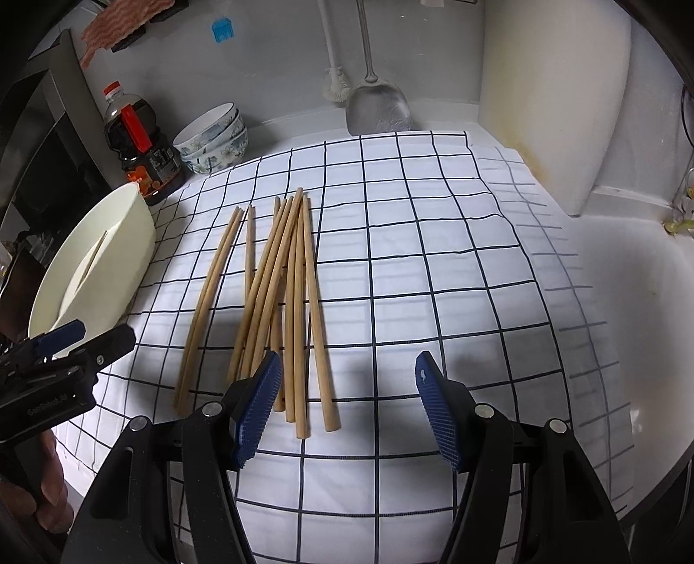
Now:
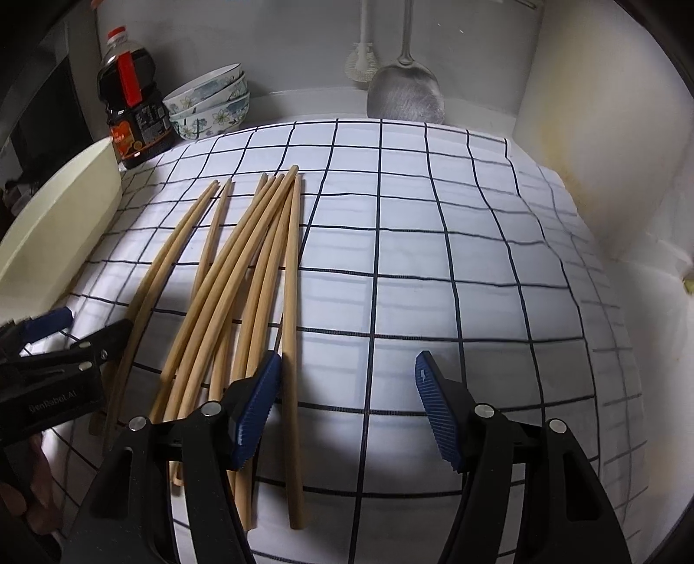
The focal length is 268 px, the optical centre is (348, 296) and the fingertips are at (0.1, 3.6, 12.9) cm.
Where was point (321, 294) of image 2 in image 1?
[334, 277]
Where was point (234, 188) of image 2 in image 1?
[256, 212]
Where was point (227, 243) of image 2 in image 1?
[263, 254]
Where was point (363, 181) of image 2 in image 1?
[353, 192]
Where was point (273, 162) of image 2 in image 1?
[282, 186]
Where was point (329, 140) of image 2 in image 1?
[322, 161]
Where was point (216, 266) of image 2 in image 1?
[259, 272]
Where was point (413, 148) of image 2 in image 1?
[388, 156]
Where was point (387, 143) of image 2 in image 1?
[368, 155]
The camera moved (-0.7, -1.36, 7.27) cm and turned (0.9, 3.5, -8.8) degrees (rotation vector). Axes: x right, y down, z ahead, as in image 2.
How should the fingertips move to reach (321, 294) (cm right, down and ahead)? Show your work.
Same point in image 1: (334, 277)
Lens distortion: small
With the camera's turn undone = (334, 277) rotated by (-0.9, -3.5, 8.8) degrees = (320, 278)
Parallax in y = 278 - 294 = -16 px
Pixels from centre = 278 - 296 = -18 px
Depth = (focal length * move down - pixels from centre * move ahead) / parallax = (268 * (-1.36) - (-18) * 7.27) / (-16) = (-364.48 - (-130.86)) / (-16) = -233.62 / (-16) = 14.6 cm
Right of the camera = (x - centre x) * depth / focal length = (321 - 348) * 14.6 / 268 = -1.5 cm
Down from the camera = (y - centre y) * depth / focal length = (294 - 296) * 14.6 / 268 = -0.1 cm
From the fingertips = (right, down, depth) - fingertips = (-1.5, -0.1, 14.6) - (0.1, 3.6, 12.9) = (-1.6, -3.7, 1.7) cm
Between the fingers? no
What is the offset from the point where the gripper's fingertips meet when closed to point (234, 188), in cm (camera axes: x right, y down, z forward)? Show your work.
Same point in image 1: (256, 212)
Lens distortion: too large to triangulate
Depth by eye ≈ 21.3 cm
Right of the camera ≈ -10.3 cm
Down from the camera ≈ -9.7 cm
From the fingertips = (right, down, depth) - fingertips = (-10.3, -9.7, 21.3) - (0.1, 3.6, 12.9) = (-10.4, -13.3, 8.4) cm
Between the fingers? no
